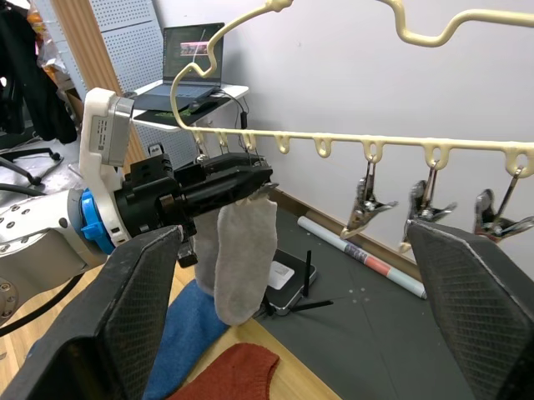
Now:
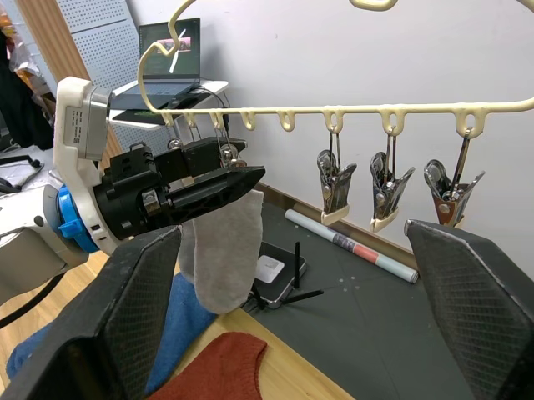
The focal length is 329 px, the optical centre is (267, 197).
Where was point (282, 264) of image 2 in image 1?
[292, 271]
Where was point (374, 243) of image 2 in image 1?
[386, 256]
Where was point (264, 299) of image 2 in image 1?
[273, 306]
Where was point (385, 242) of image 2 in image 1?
[397, 255]
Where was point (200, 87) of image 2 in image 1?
[221, 91]
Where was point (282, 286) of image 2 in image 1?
[291, 293]
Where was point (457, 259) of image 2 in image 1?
on the gripper
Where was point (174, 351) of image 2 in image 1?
[187, 358]
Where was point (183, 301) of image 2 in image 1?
[197, 308]
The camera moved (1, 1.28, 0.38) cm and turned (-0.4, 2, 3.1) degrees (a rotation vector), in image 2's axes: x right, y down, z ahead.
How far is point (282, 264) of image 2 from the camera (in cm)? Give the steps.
Match in image 1: (292, 271)
Lens distortion: small
Corrected for the turn = (292, 271) rotated by (0.4, -2, -3.1) degrees = (284, 267)
Parallax in y = 267 - 264 = 3 px, too small to triangulate
Depth by eye ≈ 108.6 cm
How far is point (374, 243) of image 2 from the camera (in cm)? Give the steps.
Match in image 1: (386, 256)
Lens distortion: small
Corrected for the turn = (386, 256) rotated by (0.4, -2, -3.1) degrees = (376, 247)
Parallax in y = 247 - 243 = 4 px, too small to triangulate
Depth by eye ≈ 118.0 cm
